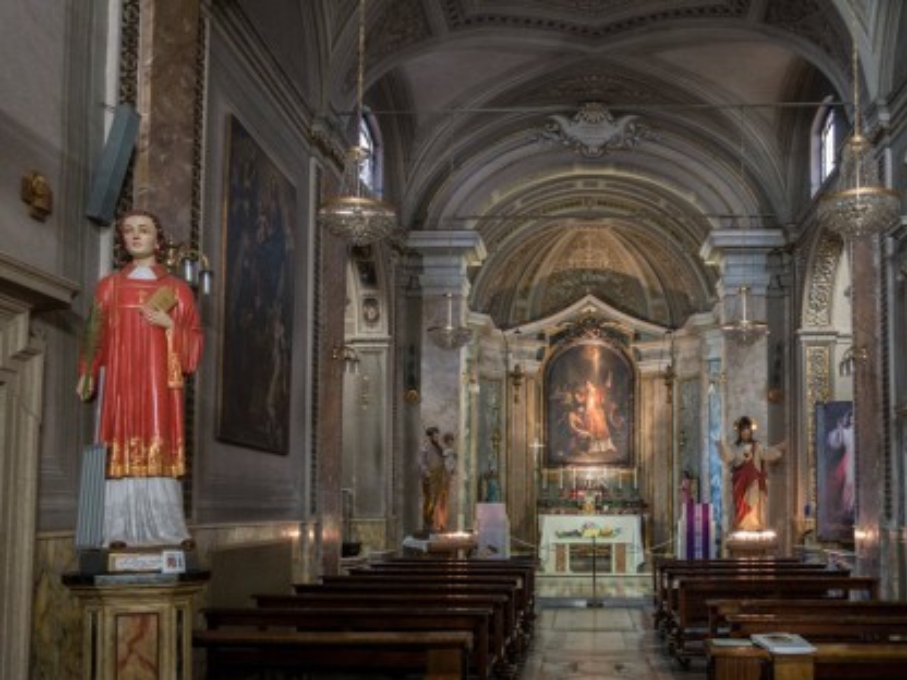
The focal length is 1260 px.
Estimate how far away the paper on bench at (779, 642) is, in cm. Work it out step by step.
Endpoints: (753, 643), (811, 644)
Actual size ≈ 27.0 cm
Apparent size = √((811 − 753)² + (644 − 643)²) = 58 px
Depth = focal length × actual size ÷ apparent size = 1260 × 27.0 ÷ 58 = 586.6 cm
